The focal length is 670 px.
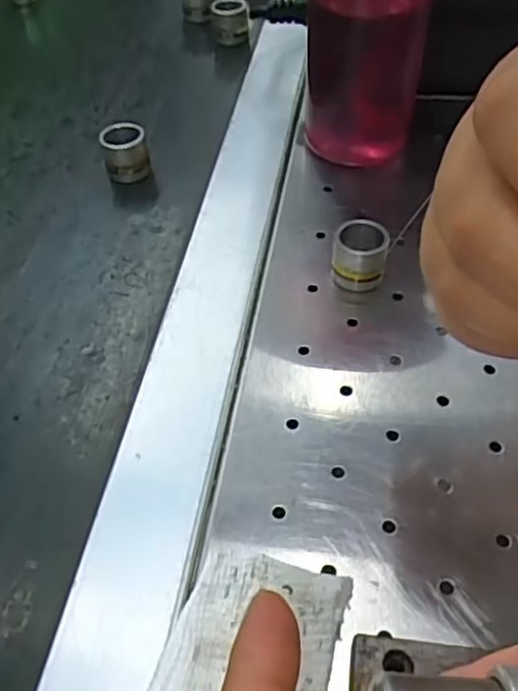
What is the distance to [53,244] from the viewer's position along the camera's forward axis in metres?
0.351

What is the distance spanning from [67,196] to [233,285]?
0.129m

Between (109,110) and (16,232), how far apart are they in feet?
0.427

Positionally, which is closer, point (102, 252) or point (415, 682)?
point (415, 682)

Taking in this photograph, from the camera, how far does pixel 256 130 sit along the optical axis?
40.5cm

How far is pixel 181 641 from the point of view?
7.94 inches

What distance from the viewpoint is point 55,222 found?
363mm

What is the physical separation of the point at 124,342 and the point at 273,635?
0.180 meters

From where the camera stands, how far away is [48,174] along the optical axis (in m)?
0.397

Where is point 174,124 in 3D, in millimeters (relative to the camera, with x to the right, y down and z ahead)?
(-53, -137, 427)

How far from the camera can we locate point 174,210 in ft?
1.180

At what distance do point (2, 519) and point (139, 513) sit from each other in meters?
0.052

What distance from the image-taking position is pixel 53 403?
0.912ft

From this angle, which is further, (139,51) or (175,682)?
(139,51)

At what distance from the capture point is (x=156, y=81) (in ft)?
1.538

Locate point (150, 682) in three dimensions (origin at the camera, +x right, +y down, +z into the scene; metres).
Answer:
(-0.033, 0.102, 0.197)

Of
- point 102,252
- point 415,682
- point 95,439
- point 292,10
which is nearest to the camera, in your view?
point 415,682

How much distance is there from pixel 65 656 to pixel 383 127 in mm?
310

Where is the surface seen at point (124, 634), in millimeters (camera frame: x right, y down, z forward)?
(-43, 92, 209)

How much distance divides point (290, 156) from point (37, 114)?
177 mm

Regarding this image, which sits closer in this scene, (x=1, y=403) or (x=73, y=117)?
(x=1, y=403)

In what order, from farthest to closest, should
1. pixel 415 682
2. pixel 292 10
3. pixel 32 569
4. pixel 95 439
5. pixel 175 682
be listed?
pixel 292 10
pixel 95 439
pixel 32 569
pixel 175 682
pixel 415 682

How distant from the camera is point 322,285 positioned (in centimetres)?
31.2
